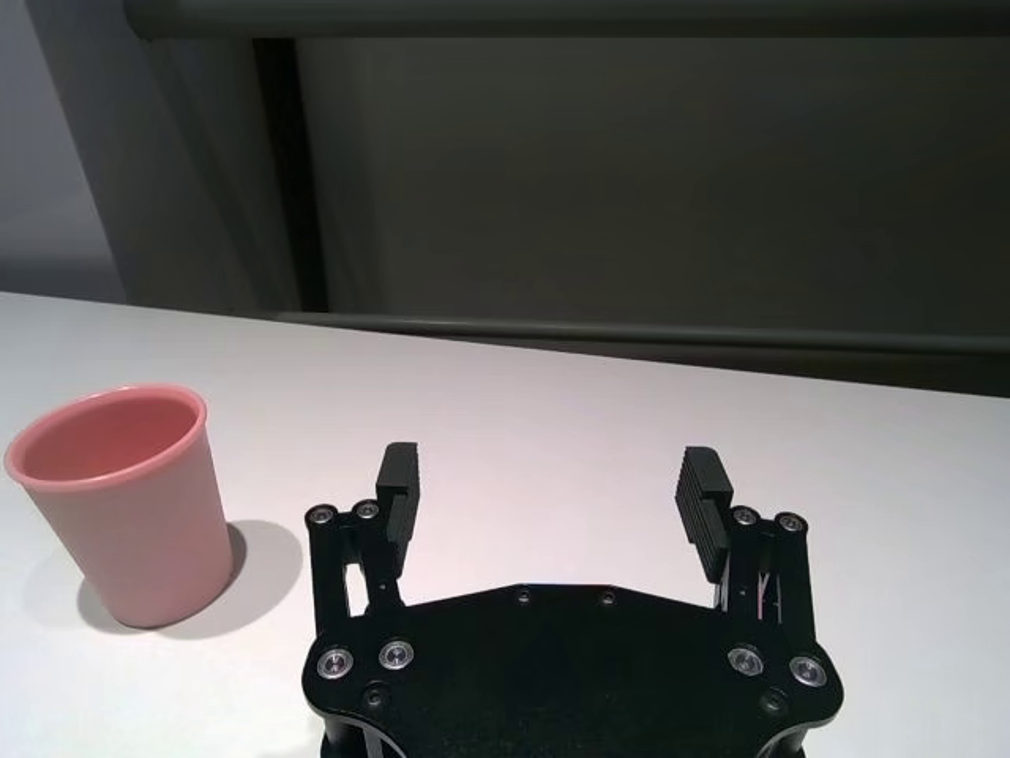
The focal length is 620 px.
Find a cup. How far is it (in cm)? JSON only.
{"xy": [131, 499], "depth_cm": 21.8}
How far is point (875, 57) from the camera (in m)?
0.731
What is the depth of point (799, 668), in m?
0.106
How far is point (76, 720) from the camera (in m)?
0.222
